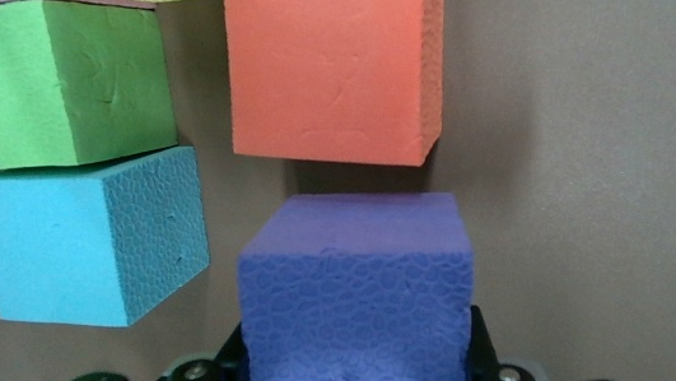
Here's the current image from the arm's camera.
Which of these two is closer to the gripper's fingertips: the light blue block near (92,244) or the green block near (78,94)?
(a) the light blue block (b) the green block
(a)
From the green block near (78,94), in which camera directions and by how much does the orange block near (335,40) lie? Left/right, up/down, forward/back please.
(a) 3.8 in to the right, 0.5 in up, 1.2 in back (b) 3.8 in to the left, 0.5 in up, 1.2 in back
(a)
Given that the green block near (78,94) won't move, must the purple block near (355,282) go left or right to reach it?
(a) left (b) right
(a)
Does sliding the light blue block near (92,244) across to the purple block near (355,282) bring it closer to the camera or take it farther from the camera?
(a) farther (b) closer
(b)
Which vertical direction in the image leads the gripper away from the purple block near (355,282)?
(a) down (b) up
(a)
